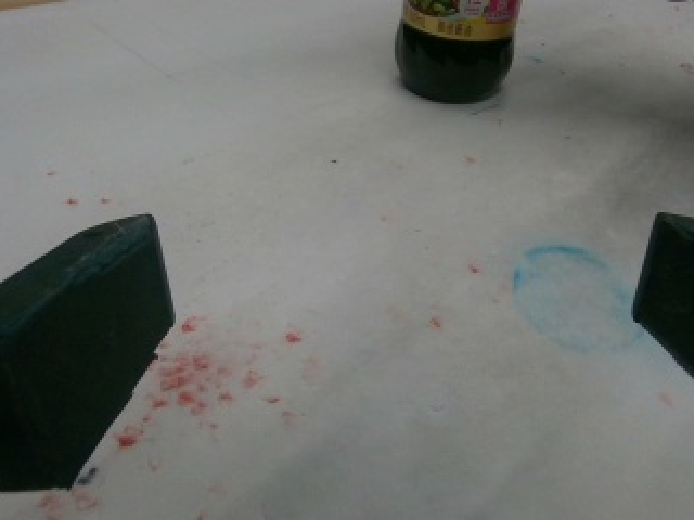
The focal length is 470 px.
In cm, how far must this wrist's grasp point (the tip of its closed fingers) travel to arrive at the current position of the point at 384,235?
7.5

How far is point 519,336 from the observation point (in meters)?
0.15

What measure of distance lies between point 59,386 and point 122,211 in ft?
0.47

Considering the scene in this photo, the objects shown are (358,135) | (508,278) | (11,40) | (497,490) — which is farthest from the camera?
(11,40)

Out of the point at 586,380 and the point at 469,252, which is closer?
the point at 586,380

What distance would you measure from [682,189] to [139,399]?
234 millimetres

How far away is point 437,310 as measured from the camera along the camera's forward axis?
15.6 cm

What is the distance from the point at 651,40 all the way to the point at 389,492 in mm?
379

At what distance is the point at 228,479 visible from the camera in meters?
0.12

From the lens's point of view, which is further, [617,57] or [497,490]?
[617,57]

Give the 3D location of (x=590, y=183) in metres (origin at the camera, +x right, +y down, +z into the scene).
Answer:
(0.112, -0.035, 0.207)

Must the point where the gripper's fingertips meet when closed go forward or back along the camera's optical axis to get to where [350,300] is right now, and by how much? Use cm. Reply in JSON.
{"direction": "forward", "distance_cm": 5.2}

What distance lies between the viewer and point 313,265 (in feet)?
0.56

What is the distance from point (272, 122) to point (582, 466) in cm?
19.7

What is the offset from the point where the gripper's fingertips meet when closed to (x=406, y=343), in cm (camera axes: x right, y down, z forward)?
(0.7, 3.1, 4.0)

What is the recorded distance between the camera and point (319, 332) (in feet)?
0.49

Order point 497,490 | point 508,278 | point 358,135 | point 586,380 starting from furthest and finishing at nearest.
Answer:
point 358,135, point 508,278, point 586,380, point 497,490

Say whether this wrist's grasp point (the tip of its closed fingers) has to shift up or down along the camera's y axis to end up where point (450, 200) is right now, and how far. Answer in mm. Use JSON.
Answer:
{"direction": "up", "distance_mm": 21}

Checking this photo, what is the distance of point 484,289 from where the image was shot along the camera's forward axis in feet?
0.53

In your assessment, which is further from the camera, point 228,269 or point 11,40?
point 11,40

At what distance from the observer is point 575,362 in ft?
0.47

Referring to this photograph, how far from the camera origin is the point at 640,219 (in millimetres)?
190

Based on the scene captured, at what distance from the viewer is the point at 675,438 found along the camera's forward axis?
0.411 ft

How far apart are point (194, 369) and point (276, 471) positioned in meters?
0.04

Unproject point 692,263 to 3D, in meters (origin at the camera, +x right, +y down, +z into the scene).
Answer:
(0.054, 0.000, 0.069)

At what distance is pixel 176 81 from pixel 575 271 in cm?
22.7

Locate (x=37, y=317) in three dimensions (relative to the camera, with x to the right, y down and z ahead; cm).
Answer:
(-3.6, 0.7, 5.8)
